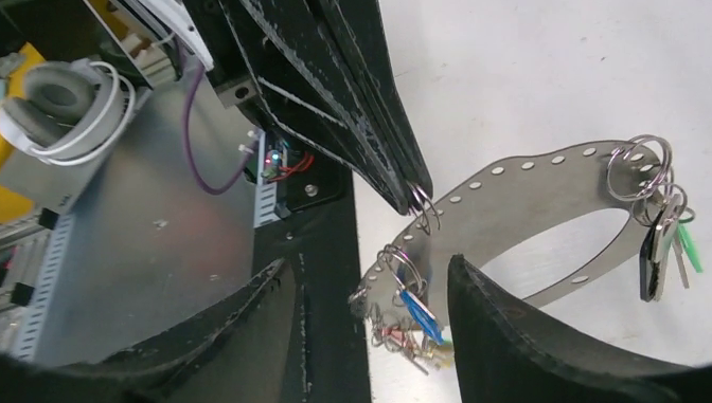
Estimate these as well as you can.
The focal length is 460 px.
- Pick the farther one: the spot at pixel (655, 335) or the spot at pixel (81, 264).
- The spot at pixel (81, 264).
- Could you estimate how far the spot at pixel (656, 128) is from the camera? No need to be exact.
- 38 centimeters.
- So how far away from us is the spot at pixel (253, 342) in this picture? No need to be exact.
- 10 centimeters.
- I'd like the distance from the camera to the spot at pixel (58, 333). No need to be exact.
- 58 centimeters.
